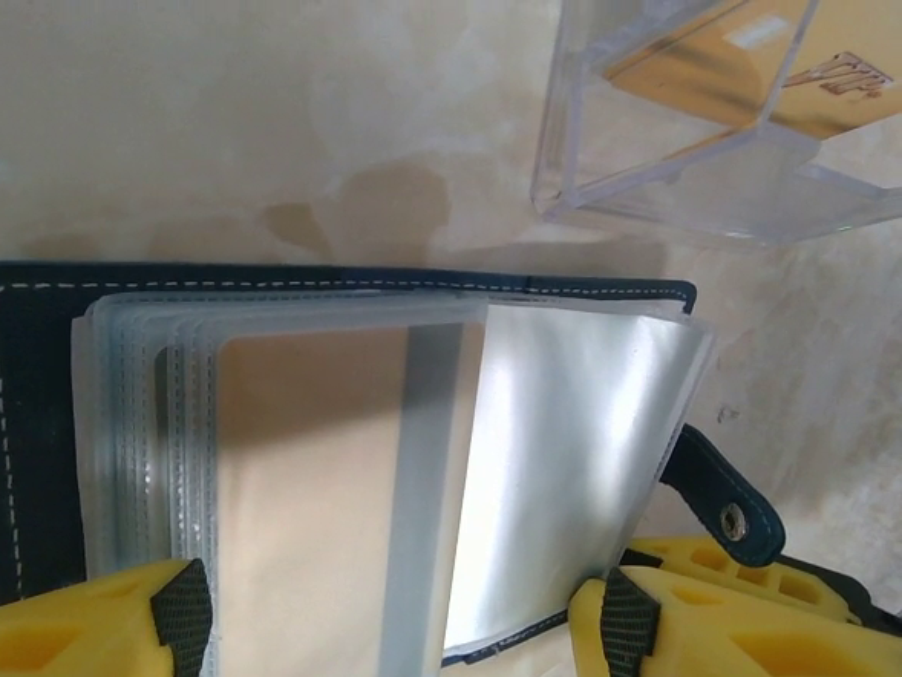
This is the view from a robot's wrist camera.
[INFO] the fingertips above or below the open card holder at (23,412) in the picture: below
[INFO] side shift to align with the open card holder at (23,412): left 0.06m
